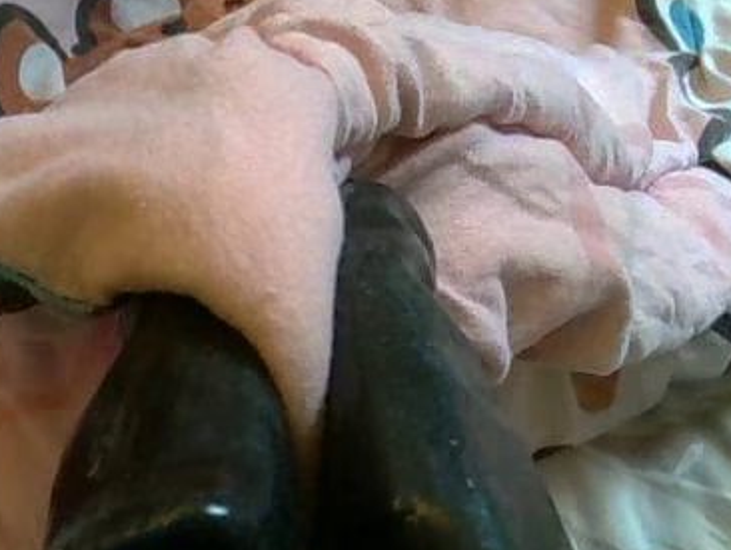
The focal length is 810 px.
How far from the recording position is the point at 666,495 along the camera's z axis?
333mm

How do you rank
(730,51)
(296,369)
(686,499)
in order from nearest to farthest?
(296,369)
(686,499)
(730,51)

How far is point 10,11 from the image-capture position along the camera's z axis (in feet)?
1.29

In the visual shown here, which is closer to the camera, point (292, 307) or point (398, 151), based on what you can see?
point (292, 307)

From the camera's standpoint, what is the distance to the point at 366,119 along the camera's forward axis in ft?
0.32

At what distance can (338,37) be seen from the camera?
9.8 centimetres

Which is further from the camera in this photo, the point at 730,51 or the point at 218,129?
the point at 730,51

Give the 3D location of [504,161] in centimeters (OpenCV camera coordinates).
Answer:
(2.0, -1.7, 12.6)

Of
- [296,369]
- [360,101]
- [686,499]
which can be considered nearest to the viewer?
[296,369]

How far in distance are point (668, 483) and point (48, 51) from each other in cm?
34.9

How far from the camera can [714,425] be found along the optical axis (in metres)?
0.35

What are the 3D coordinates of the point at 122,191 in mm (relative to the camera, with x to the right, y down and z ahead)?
(-20, -7, 66)

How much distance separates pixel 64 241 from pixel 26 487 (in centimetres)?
21.1

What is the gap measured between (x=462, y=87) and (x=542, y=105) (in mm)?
25

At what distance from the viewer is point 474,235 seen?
0.12 metres

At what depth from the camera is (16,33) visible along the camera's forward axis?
0.39m

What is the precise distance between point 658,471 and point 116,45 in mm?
327

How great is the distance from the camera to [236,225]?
61 mm

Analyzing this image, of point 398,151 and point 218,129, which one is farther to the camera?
point 398,151

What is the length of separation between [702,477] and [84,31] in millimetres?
368

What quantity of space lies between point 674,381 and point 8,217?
1.092ft

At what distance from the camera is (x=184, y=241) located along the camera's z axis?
61 millimetres

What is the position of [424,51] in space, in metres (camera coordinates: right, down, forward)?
(0.007, -0.029, 0.109)
